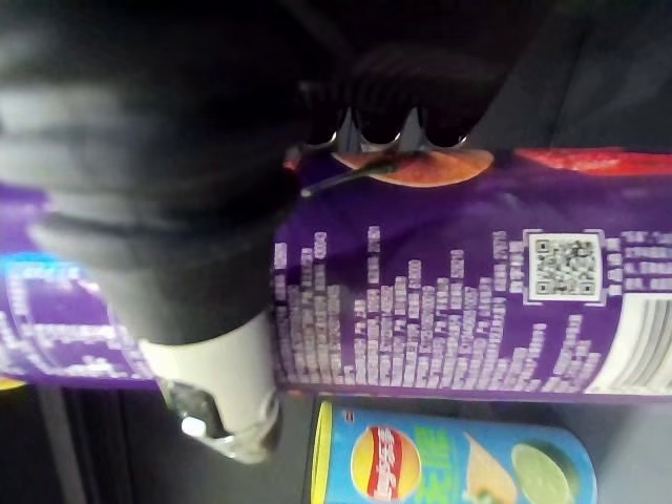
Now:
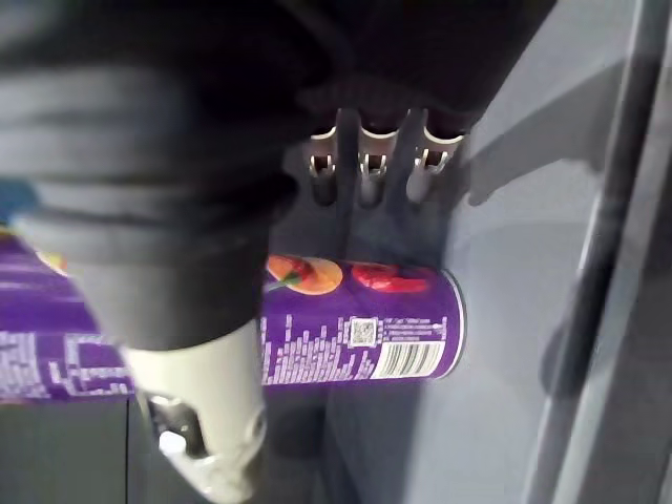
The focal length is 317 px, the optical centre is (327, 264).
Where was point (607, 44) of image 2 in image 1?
out of view
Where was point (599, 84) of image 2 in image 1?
out of view
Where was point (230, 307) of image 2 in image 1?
on the gripper
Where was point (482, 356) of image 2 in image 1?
out of view
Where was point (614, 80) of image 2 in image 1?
out of view
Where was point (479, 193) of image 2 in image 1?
out of view
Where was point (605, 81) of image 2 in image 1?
out of view
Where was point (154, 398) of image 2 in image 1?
on the gripper
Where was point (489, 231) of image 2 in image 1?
out of view
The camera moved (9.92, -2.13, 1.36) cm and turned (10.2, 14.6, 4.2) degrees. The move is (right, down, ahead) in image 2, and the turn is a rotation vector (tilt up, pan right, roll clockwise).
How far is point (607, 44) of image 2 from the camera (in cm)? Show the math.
In image 1: out of view, so can't triangulate
Depth by eye: about 9.6 cm
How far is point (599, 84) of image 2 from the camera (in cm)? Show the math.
In image 1: out of view, so can't triangulate
Depth by eye: about 9.9 cm
